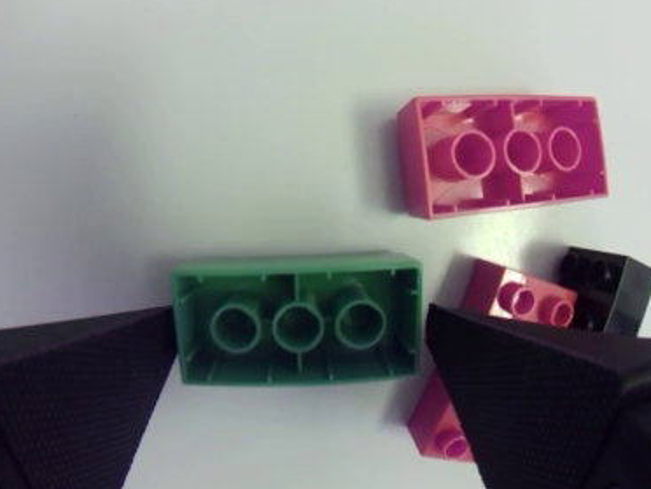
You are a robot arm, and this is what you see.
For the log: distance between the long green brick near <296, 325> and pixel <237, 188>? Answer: 43 millimeters
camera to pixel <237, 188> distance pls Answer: 115 millimeters
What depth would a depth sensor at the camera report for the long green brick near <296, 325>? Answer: 106 millimeters
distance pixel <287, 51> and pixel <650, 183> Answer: 154 millimeters
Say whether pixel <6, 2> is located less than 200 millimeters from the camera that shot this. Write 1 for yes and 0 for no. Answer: 1
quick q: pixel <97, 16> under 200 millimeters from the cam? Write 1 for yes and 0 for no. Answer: 1
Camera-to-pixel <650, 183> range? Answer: 125 millimeters
